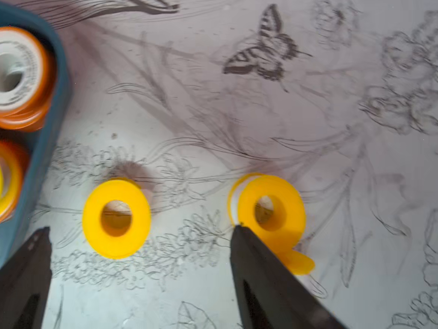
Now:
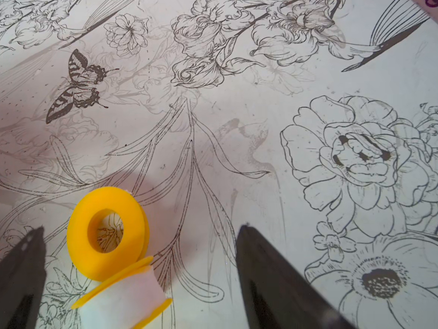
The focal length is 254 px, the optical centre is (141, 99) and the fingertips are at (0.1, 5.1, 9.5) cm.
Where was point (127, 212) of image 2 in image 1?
[293, 210]
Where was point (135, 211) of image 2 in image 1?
[301, 213]
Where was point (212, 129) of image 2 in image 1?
[375, 171]
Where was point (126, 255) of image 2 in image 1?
[282, 241]
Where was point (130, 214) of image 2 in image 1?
[296, 213]
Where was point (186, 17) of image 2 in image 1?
[404, 39]
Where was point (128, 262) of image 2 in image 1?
[282, 247]
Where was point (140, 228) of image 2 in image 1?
[300, 225]
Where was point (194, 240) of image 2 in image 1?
[321, 249]
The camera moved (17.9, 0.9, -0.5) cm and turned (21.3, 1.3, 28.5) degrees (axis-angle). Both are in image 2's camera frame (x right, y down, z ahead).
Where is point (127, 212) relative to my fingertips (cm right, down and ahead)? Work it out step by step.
In image 1: (293, 210)
Lens distortion: small
Corrected for the turn = (293, 210) rotated by (-21.3, -1.3, -28.5) degrees = (380, 228)
Shift in x = 380 - 127 = 253 px
Pixels from centre = 380 - 141 = 239 px
Depth = (focal length × move right - pixels from centre × move ahead) / shift = (254 × 17.9 - 239 × (-0.5)) / 253 = (4546.6 - (-119.5)) / 253 = 4666.1 / 253 = 18.4 cm
Right of the camera ≈ -1.0 cm
Down from the camera ≈ 7.7 cm
From the fingertips = (right, down, depth) - fingertips = (-1.0, 7.7, 18.4) - (0.1, 5.1, 9.5) = (-1.1, 2.6, 8.9) cm
Would closing now pinch that exact spot? no
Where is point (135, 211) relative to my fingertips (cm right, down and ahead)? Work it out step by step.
In image 1: (301, 213)
Lens distortion: small
Corrected for the turn = (301, 213) rotated by (-21.3, -1.3, -28.5) degrees = (390, 227)
Shift in x = 390 - 135 = 255 px
Pixels from centre = 390 - 141 = 249 px
Depth = (focal length × move right - pixels from centre × move ahead) / shift = (254 × 17.9 - 249 × (-0.5)) / 255 = (4546.6 - (-124.5)) / 255 = 4671.1 / 255 = 18.3 cm
Right of the camera ≈ -0.4 cm
Down from the camera ≈ 7.6 cm
From the fingertips = (right, down, depth) - fingertips = (-0.4, 7.6, 18.3) - (0.1, 5.1, 9.5) = (-0.5, 2.5, 8.8) cm
Would closing now pinch that exact spot? no
